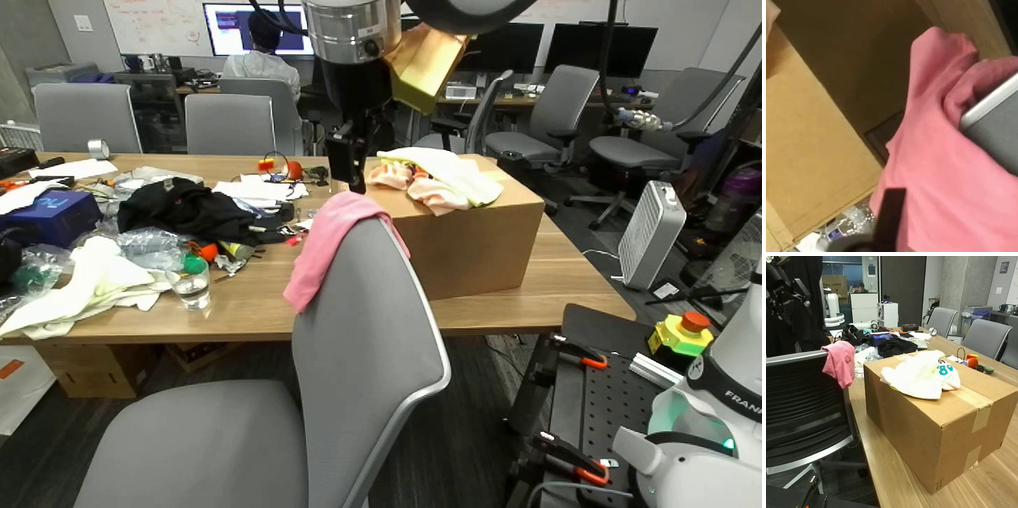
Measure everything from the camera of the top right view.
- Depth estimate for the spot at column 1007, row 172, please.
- approx. 0.274 m
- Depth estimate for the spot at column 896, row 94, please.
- approx. 0.501 m
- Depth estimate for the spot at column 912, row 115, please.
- approx. 0.316 m
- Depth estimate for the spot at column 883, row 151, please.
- approx. 0.442 m
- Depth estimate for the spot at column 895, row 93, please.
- approx. 0.502 m
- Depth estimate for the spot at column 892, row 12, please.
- approx. 0.593 m
